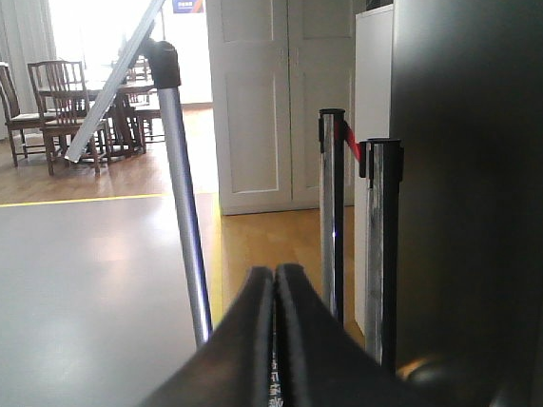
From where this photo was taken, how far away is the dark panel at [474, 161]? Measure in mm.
787 mm or so.

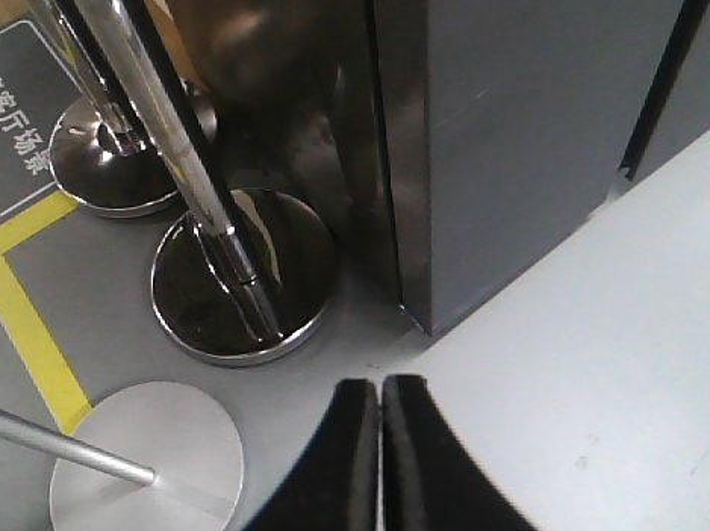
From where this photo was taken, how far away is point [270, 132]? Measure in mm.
1181 mm or so.

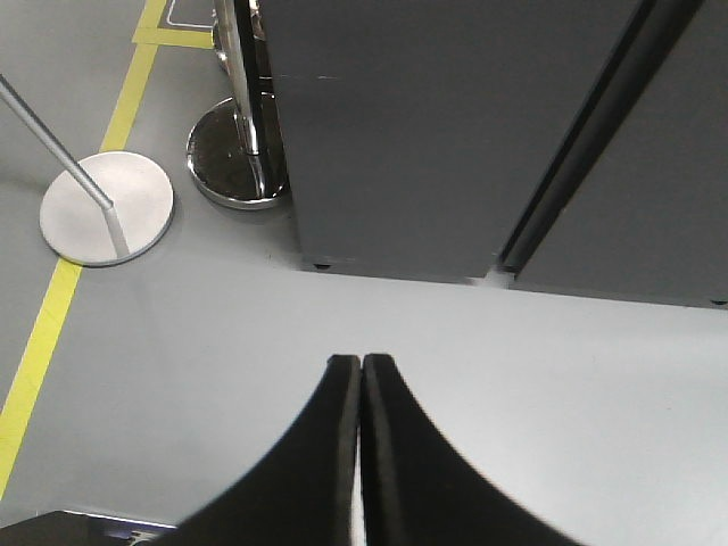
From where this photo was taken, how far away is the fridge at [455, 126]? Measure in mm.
734 mm or so.

